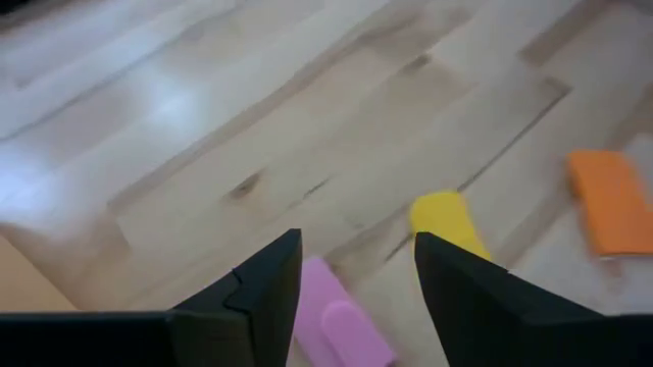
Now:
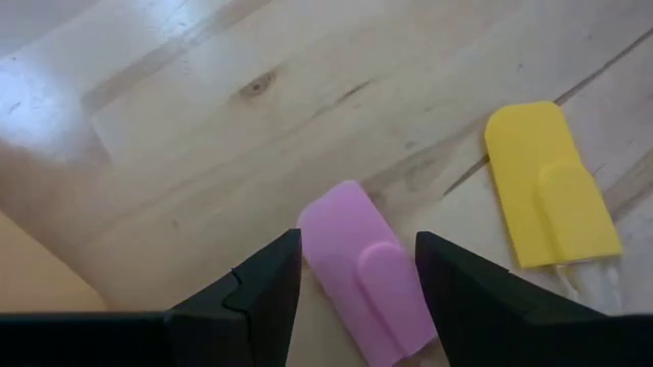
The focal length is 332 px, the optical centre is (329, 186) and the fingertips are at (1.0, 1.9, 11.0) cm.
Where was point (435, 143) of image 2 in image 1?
[375, 224]
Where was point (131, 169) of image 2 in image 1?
[146, 256]
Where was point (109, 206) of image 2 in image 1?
[129, 285]
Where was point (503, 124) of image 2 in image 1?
[423, 207]
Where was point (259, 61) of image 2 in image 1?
[248, 165]
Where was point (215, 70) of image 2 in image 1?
[213, 175]
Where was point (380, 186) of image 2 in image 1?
[336, 259]
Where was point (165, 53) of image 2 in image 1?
[175, 163]
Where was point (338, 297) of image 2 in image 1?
[306, 342]
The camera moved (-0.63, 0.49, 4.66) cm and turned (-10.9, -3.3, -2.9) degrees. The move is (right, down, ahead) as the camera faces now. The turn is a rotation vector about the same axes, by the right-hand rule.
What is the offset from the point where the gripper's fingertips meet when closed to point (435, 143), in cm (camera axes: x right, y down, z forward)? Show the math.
Match in image 1: (375, 224)
Lens distortion: small
Without the rotation = (375, 224) rotated by (10.9, 3.3, 2.9) degrees = (394, 163)
Parallax in x = 394 - 435 = -41 px
Pixels from centre = 394 - 329 = 65 px
Depth = (focal length * move right - pixels from centre * move ahead) / parallax = (332 * (-0.63) - 65 * 4.66) / (-41) = (-209.16 - 302.9) / (-41) = -512.06 / (-41) = 12.5 cm
Right of the camera = (x - centre x) * depth / focal length = (435 - 329) * 12.5 / 332 = 4.0 cm
Down from the camera = (y - centre y) * depth / focal length = (143 - 186) * 12.5 / 332 = -1.6 cm
Offset = (right, down, depth) - fingertips = (4.0, -1.6, 12.5) - (1.0, 1.9, 11.0) = (3.0, -3.5, 1.5) cm
Is that point where the fingertips would close? no
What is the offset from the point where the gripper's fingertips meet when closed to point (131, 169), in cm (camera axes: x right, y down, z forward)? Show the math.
Match in image 1: (146, 256)
Lens distortion: small
Without the rotation = (146, 256) rotated by (10.9, 3.3, 2.9) degrees = (172, 182)
Parallax in x = 172 - 131 = 41 px
Pixels from centre = 172 - 329 = -157 px
Depth = (focal length * move right - pixels from centre * move ahead) / parallax = (332 * (-0.63) - (-157) * 4.66) / 41 = (-209.16 - (-731.62)) / 41 = 522.46 / 41 = 12.7 cm
Right of the camera = (x - centre x) * depth / focal length = (131 - 329) * 12.7 / 332 = -7.6 cm
Down from the camera = (y - centre y) * depth / focal length = (169 - 186) * 12.7 / 332 = -0.7 cm
Offset = (right, down, depth) - fingertips = (-7.6, -0.7, 12.7) - (1.0, 1.9, 11.0) = (-8.6, -2.6, 1.7) cm
Is that point where the fingertips would close? no
